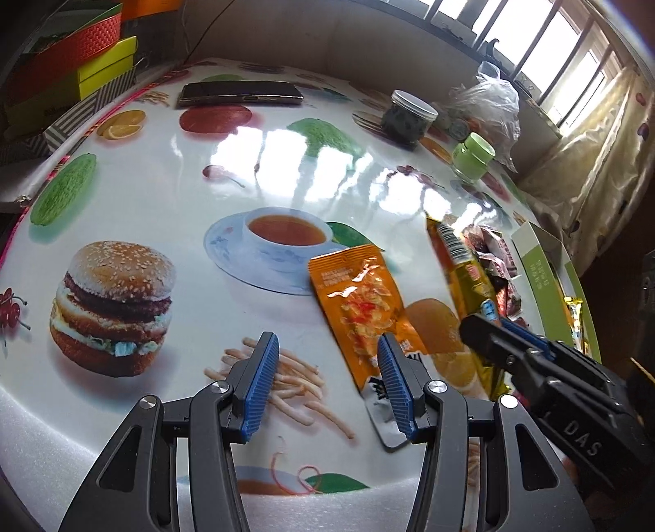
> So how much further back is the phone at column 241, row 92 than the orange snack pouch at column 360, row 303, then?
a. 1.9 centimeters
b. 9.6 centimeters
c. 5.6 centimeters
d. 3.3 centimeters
b. 9.6 centimeters
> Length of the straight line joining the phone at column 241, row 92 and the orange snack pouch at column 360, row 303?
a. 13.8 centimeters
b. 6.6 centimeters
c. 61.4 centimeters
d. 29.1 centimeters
d. 29.1 centimeters
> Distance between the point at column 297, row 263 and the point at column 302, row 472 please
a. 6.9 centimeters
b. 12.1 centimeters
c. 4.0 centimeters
b. 12.1 centimeters
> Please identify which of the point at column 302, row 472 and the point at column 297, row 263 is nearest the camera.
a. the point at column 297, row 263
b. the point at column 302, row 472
b. the point at column 302, row 472
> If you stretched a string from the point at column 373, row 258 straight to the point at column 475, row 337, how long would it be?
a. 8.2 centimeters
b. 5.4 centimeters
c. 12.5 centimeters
a. 8.2 centimeters
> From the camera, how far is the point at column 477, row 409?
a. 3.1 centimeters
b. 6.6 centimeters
b. 6.6 centimeters
